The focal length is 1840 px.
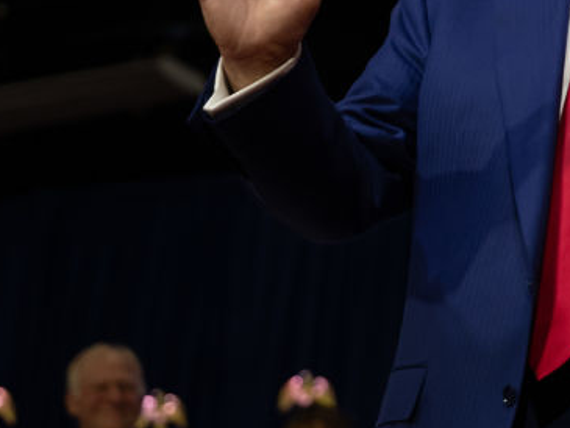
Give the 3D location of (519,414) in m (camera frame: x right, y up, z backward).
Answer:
(0.18, -0.16, -1.42)

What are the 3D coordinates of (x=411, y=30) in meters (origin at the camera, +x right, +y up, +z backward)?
(0.12, 0.17, -1.74)

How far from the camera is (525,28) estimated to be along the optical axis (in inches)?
63.5

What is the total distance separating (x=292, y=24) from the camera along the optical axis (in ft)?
4.89

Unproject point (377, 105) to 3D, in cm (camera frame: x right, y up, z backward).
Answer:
(8, 10, -169)

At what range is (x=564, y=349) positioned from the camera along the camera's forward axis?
1.42 metres

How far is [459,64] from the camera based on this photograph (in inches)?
64.2

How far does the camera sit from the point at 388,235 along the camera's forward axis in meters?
6.33

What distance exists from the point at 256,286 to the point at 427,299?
508 cm

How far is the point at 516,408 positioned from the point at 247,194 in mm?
5304

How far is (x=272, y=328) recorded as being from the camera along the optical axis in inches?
257

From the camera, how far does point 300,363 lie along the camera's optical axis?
643 cm

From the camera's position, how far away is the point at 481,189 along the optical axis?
1540 millimetres

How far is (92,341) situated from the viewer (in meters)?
6.92

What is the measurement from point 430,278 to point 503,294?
0.10m
